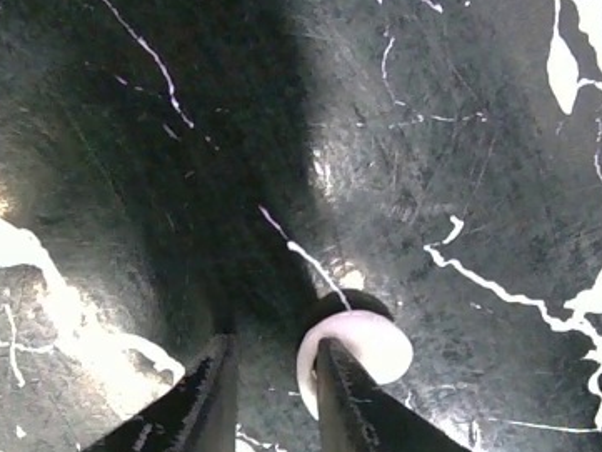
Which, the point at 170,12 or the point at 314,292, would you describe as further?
the point at 314,292

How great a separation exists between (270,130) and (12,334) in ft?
0.239

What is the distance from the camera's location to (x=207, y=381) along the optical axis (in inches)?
4.42

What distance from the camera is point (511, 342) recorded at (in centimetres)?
16.1

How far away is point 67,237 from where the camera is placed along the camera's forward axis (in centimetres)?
13.8

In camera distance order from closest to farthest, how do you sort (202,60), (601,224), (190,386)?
1. (190,386)
2. (202,60)
3. (601,224)

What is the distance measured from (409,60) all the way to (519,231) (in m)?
0.047

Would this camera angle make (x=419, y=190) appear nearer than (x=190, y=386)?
No

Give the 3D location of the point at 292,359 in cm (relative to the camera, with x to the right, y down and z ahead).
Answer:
(-0.2, 3.2, 15.4)

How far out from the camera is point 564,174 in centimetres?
15.0

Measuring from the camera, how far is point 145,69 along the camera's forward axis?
5.13 inches

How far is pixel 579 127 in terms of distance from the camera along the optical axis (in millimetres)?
147

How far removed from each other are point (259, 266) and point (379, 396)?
0.050m

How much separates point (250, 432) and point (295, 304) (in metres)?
0.036

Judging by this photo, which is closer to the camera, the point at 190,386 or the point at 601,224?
the point at 190,386

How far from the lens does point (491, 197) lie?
149 millimetres

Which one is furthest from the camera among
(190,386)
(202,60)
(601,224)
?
(601,224)

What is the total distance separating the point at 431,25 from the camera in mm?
136

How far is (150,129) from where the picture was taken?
13.4 centimetres

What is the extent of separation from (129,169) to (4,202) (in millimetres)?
27

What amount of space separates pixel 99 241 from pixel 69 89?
0.104 ft

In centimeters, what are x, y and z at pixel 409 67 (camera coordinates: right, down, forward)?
(2.2, -3.3, 13.8)

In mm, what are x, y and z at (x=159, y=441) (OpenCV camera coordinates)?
(-19, 29, 86)
